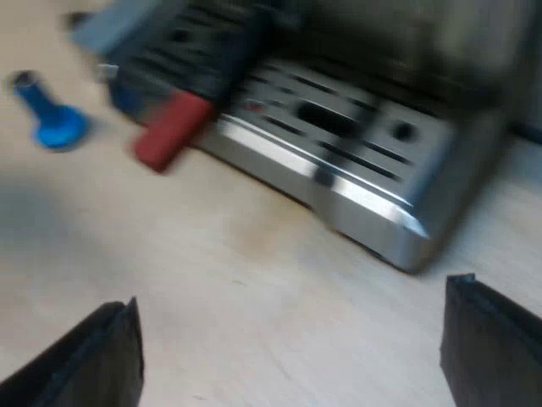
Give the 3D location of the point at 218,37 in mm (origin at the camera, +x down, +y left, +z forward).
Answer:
(-154, 53, 458)

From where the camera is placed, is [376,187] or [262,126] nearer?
[376,187]

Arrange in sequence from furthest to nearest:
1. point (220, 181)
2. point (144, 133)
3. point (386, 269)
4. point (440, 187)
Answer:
point (220, 181), point (386, 269), point (440, 187), point (144, 133)

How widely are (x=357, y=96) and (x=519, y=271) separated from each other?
0.565 feet

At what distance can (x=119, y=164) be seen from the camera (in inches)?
18.53

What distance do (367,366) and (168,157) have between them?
0.190 metres

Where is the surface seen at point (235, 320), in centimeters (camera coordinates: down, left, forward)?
(7.8, 3.1, 37.4)

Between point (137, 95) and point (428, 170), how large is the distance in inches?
10.02

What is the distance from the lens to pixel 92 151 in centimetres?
48.3

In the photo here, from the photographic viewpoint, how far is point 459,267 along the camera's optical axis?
0.373 meters

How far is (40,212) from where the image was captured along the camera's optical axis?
453mm

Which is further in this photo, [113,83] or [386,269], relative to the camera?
[113,83]

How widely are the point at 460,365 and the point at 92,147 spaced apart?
1.470 ft

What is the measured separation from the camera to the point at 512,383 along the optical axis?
82 millimetres

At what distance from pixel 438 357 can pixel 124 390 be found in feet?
0.937

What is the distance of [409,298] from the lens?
366mm

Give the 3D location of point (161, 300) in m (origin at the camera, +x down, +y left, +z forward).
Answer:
(0.066, 0.088, 0.390)

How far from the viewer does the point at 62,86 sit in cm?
53.8

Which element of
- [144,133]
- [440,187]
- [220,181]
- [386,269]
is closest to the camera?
[144,133]

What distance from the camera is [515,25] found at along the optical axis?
1.095ft

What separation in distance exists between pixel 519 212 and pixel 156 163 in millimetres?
275

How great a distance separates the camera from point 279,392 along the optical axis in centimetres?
34.3

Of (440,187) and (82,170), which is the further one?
(82,170)
